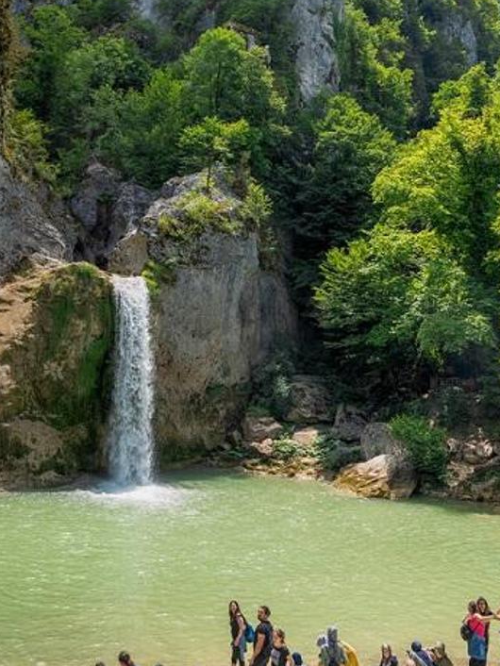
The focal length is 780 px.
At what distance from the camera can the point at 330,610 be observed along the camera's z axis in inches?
586

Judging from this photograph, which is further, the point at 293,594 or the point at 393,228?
the point at 393,228

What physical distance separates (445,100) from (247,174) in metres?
21.0

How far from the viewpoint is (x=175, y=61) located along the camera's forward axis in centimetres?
5132

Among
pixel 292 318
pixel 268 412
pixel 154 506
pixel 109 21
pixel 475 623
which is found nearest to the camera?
pixel 475 623

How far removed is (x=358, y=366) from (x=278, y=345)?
150 inches

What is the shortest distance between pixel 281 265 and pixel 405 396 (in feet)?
30.3

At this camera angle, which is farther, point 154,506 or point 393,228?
point 393,228

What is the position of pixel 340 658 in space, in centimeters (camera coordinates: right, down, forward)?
(117, 426, 1038)

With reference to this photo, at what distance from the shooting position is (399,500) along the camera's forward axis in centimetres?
2579

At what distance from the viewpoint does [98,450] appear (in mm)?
28352

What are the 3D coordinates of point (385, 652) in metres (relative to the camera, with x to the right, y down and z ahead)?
(1.98, 4.69, 11.70)

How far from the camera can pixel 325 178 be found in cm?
3997

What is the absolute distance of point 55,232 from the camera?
104 feet

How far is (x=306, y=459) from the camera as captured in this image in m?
30.0

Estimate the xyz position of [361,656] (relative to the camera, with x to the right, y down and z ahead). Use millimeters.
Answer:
(1806, 5234, 12892)

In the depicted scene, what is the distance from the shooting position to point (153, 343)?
31009 mm

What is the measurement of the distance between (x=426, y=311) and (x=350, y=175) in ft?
39.8

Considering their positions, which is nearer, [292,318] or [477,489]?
[477,489]

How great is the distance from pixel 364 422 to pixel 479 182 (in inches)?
436

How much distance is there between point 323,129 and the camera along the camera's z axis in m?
42.5

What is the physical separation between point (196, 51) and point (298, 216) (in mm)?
11392

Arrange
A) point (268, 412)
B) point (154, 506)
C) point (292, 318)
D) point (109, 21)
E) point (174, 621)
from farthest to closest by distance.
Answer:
point (109, 21) > point (292, 318) > point (268, 412) > point (154, 506) > point (174, 621)
